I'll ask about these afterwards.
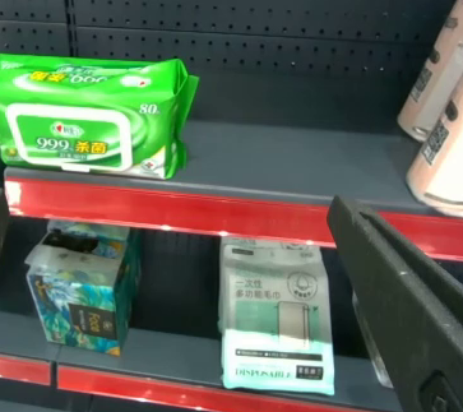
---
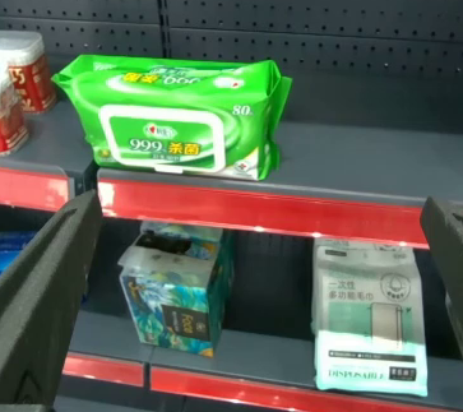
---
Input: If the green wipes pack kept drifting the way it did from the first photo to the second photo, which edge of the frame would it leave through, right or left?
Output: right
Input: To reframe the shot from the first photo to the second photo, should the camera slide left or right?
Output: left
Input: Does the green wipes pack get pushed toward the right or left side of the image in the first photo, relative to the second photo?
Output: left
